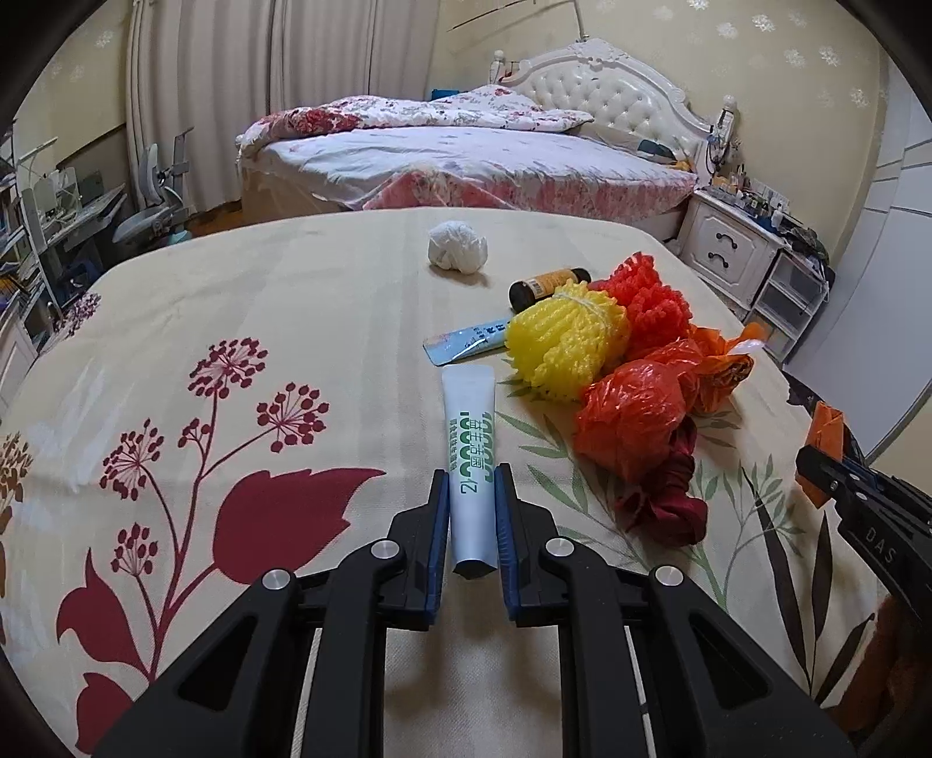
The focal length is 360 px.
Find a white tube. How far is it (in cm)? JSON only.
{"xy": [467, 385], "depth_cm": 14.4}
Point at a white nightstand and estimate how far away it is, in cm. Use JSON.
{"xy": [723, 246], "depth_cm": 135.2}
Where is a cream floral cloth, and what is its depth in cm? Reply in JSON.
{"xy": [234, 411], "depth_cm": 16.2}
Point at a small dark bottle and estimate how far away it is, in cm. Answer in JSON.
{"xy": [525, 293], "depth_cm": 22.9}
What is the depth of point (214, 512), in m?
0.12
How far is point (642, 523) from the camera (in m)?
0.14
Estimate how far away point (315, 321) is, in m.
0.22
